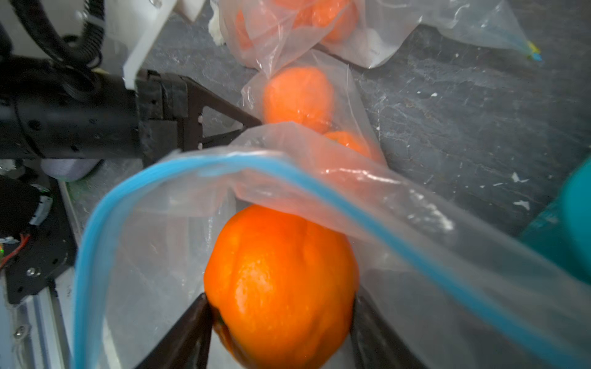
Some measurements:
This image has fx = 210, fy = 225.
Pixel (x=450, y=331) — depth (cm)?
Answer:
approx. 15.0 centimeters
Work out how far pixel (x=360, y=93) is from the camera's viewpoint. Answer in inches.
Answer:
approx. 9.9 inches
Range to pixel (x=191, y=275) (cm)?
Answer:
approx. 20.2 centimeters
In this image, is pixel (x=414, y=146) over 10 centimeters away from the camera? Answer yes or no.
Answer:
yes
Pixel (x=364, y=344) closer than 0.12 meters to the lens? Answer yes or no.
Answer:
yes
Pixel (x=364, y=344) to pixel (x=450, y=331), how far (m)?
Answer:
approx. 0.127 meters
